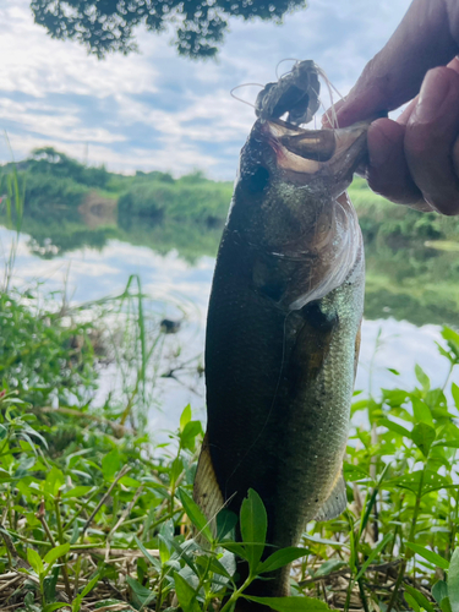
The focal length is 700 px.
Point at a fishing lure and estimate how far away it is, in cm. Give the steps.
Location: (291, 94)
Endpoints: (260, 118), (321, 72)
Span in the image = √((321 - 260)² + (118 - 72)²) = 76 px
Physical span ≈ 4.0 cm
Depth = focal length · physical span / span in the image = 700 · 4.0 / 76 = 36.8 cm
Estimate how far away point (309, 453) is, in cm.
34.4
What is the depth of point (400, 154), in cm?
36.7
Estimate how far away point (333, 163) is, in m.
0.365
